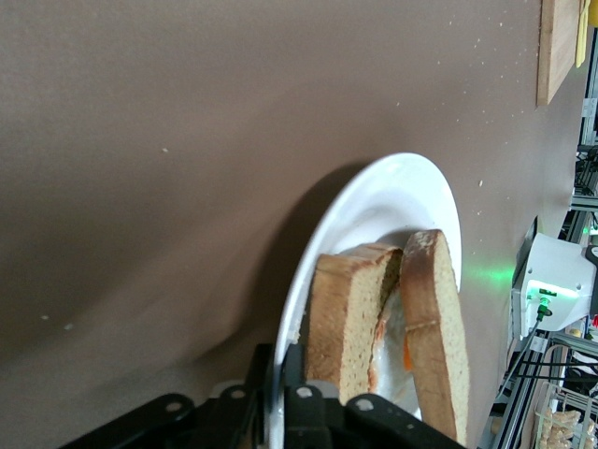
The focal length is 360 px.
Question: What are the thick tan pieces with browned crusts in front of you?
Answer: They are thick slices of bread.

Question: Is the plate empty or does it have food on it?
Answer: The plate has food on it.

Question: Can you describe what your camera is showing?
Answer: My black gripper is at a white plate holding two thick slices of bread with some filling between them, on a brown surface with crumbs, with a white device glowing green and some cables off to the right.

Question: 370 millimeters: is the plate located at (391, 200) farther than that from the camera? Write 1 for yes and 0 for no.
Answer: 0

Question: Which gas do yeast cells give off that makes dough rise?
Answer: Yeast gives off carbon dioxide.

